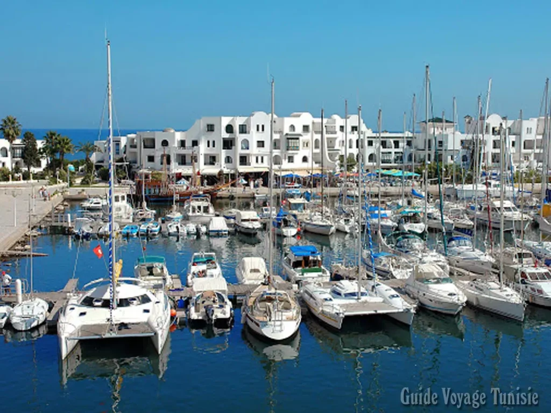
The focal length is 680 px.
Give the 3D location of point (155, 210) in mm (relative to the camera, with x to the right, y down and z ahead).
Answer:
(-13274, 445, 74812)

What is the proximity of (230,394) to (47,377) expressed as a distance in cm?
701

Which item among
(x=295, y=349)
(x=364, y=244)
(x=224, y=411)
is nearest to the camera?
(x=224, y=411)

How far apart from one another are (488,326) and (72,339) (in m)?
18.5

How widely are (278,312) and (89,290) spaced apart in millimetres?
10975

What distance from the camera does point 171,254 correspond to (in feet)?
161

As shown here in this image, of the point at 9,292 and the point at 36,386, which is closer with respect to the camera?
the point at 36,386

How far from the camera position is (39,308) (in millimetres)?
30422

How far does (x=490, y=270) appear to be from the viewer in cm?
3794

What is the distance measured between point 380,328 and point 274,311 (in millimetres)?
5284

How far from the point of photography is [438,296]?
32562 mm

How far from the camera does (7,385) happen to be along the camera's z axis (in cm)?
2461

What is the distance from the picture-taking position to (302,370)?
86.3ft

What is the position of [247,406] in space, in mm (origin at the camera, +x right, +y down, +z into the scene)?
(-950, 6852, 23234)

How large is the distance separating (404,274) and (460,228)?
76.2 ft

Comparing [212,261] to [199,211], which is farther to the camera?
[199,211]

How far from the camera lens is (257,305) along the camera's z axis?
29.9m

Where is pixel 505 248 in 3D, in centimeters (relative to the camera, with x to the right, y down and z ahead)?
(1477, 268, 4353)

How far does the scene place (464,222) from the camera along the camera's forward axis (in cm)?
5956

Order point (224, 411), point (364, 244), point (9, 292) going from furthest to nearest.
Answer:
point (364, 244)
point (9, 292)
point (224, 411)

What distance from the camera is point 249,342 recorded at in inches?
1139

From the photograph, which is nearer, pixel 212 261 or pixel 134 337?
pixel 134 337

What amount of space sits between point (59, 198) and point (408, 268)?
167 ft
